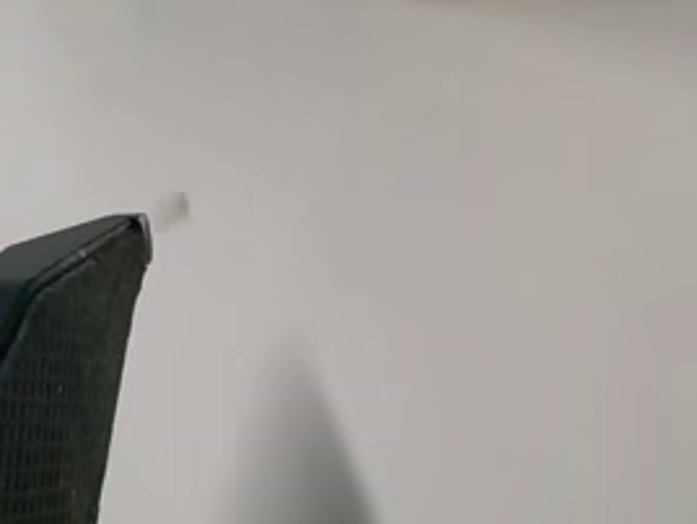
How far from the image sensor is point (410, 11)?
168 millimetres

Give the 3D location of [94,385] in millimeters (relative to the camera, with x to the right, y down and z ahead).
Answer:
(-21, 10, 87)

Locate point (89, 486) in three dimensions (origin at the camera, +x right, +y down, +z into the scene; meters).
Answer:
(-0.021, 0.018, 0.085)

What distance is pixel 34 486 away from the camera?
74mm

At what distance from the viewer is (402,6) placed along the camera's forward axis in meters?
0.169

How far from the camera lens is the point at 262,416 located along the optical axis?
4.87 inches

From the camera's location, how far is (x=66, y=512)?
0.261 feet

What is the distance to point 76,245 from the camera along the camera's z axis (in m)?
0.089

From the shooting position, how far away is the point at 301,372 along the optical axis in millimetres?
125

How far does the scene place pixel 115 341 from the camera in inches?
3.67

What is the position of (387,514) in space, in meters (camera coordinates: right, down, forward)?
(0.004, 0.028, 0.117)

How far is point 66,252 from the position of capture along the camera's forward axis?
86 millimetres
